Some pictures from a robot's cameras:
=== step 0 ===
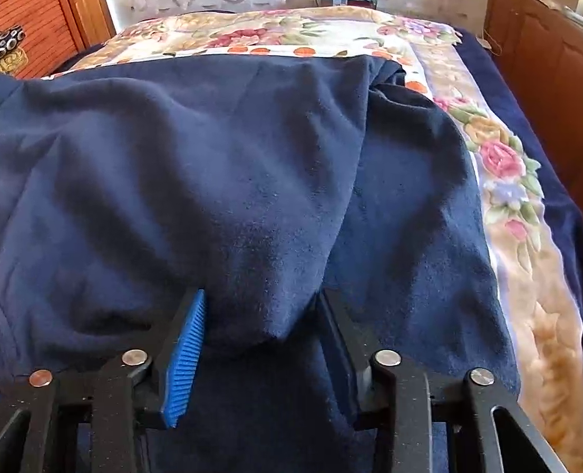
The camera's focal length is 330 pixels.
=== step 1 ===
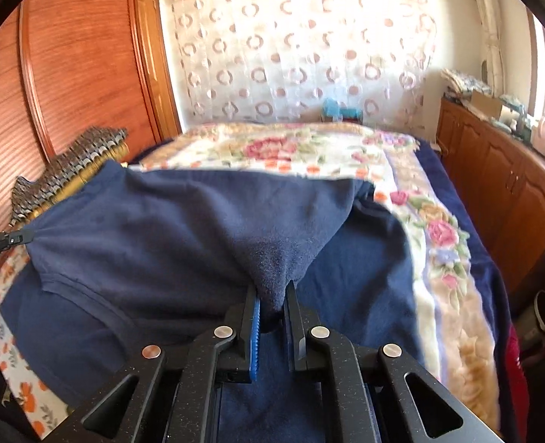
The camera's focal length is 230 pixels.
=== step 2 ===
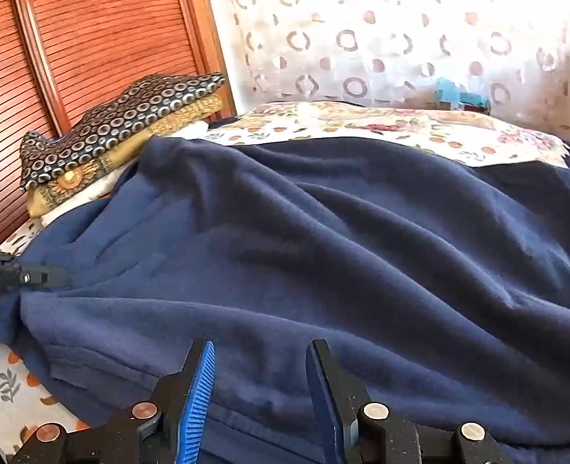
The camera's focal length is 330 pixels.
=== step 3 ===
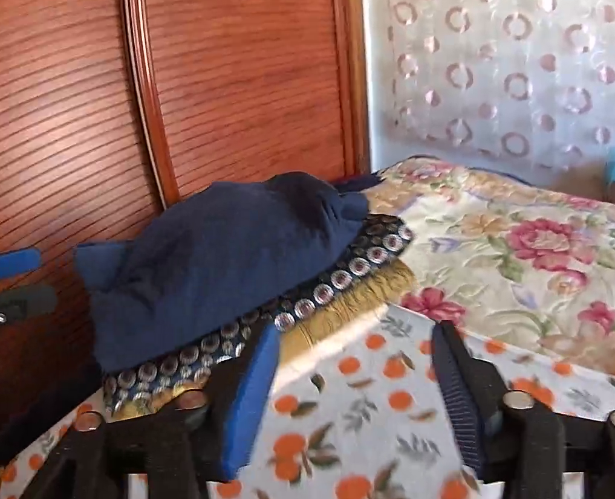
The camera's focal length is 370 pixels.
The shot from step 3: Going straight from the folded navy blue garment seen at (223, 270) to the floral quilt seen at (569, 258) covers 90 centimetres.
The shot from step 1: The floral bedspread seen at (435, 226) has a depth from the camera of 59 centimetres.
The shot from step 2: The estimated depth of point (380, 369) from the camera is 14 centimetres.
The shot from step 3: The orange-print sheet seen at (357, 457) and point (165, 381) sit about 16 centimetres from each other.
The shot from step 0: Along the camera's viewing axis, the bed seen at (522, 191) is 51 centimetres out.
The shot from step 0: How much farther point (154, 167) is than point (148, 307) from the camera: 4 centimetres.
